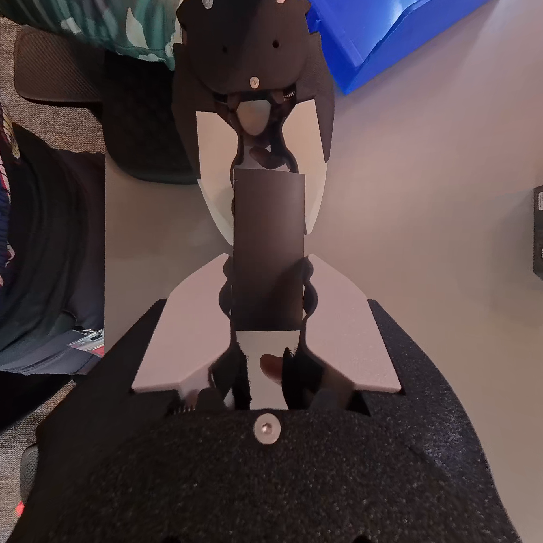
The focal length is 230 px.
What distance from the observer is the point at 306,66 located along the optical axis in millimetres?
143

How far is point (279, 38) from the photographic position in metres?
0.13

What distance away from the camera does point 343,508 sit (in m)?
0.04

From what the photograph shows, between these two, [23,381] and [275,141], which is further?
[23,381]

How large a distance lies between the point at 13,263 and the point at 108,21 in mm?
215

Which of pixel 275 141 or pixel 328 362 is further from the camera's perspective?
pixel 275 141

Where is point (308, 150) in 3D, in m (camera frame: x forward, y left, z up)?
(0.161, -0.026, 0.086)

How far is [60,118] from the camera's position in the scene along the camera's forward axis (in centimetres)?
90.5

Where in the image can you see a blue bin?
[382, 38]

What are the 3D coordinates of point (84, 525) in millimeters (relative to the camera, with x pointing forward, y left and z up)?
(38, 31, -42)

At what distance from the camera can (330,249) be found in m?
0.27

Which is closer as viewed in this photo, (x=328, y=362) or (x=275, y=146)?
(x=328, y=362)

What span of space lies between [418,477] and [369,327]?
0.140ft

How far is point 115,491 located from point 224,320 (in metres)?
0.05

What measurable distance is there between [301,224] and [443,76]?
32.0cm

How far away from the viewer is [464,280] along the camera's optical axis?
28.9 cm

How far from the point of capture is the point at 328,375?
67mm

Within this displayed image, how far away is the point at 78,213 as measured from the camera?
0.833 feet
